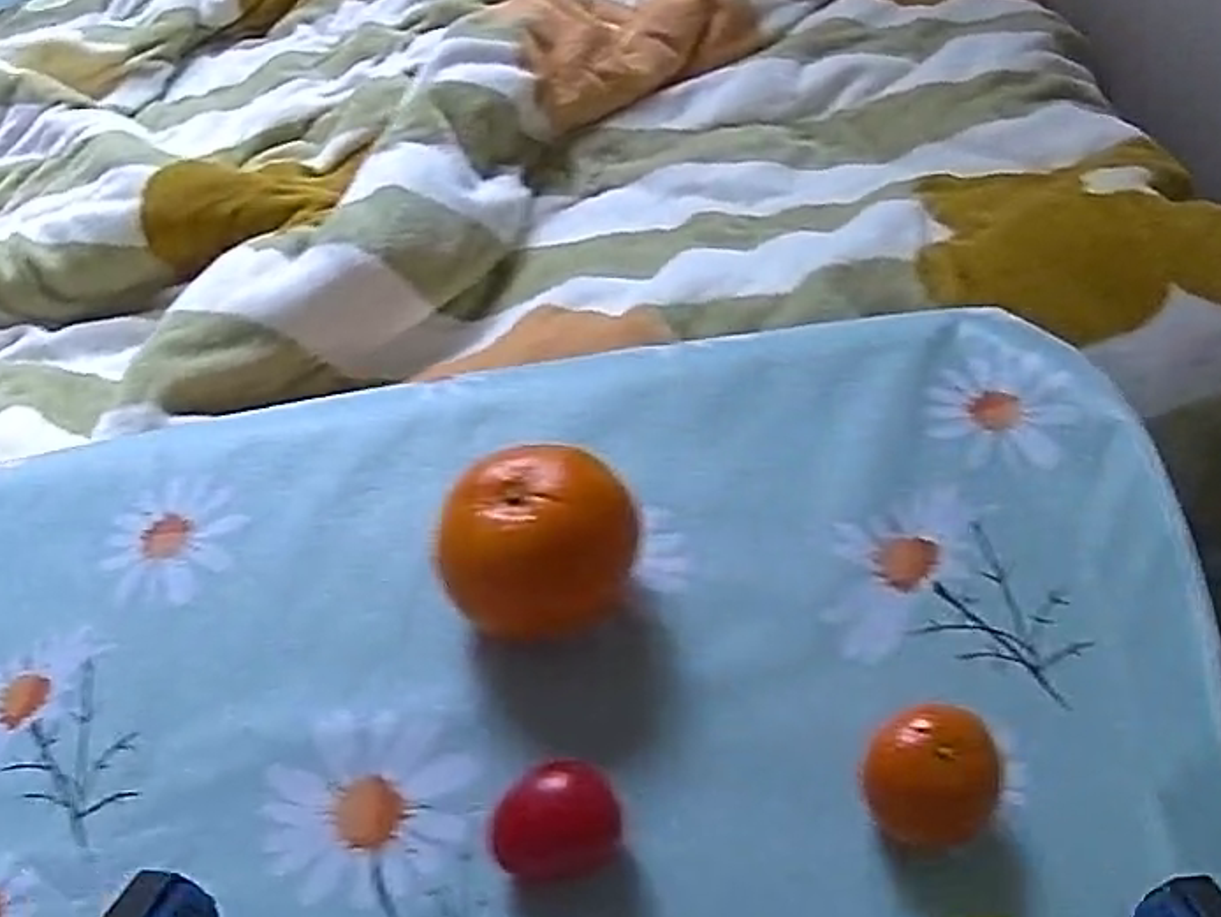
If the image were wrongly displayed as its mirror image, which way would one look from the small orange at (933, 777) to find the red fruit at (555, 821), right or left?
right
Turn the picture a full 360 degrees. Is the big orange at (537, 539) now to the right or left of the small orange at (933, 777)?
left
